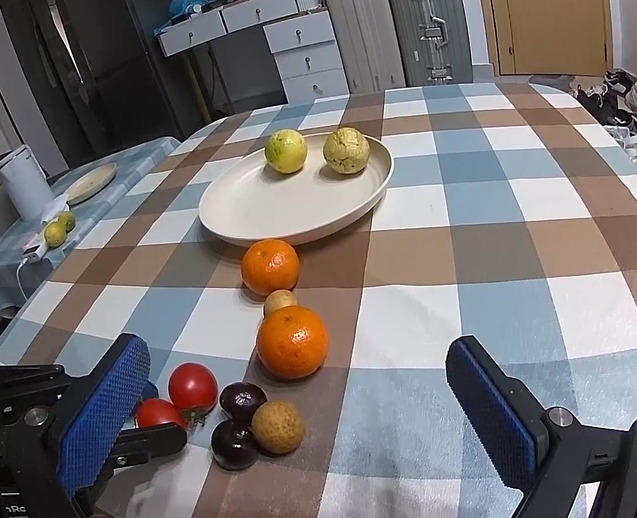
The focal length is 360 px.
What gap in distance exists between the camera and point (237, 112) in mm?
2208

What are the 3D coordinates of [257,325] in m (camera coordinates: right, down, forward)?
(-0.042, 0.046, 0.244)

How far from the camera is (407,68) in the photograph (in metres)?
1.557

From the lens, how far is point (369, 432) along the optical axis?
0.169 metres

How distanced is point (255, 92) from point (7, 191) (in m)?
1.751

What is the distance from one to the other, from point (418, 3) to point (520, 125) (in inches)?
53.97

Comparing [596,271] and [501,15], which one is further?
[501,15]

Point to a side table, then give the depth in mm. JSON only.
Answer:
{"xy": [87, 198], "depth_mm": 813}

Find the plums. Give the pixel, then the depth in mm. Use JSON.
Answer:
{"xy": [236, 442], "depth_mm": 158}

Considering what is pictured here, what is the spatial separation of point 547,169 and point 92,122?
277.9 centimetres

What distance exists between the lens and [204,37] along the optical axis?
157.5cm

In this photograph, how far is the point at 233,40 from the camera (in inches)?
77.83

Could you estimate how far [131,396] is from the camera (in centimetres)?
9.1

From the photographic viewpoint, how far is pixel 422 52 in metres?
1.461

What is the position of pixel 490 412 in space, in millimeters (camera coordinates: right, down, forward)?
(46, 41, 82)

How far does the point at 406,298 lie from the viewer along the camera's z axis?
0.231 metres

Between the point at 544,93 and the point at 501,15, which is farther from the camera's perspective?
the point at 501,15

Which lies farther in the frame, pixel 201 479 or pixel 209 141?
pixel 209 141

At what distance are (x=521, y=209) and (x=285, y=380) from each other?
0.227 metres
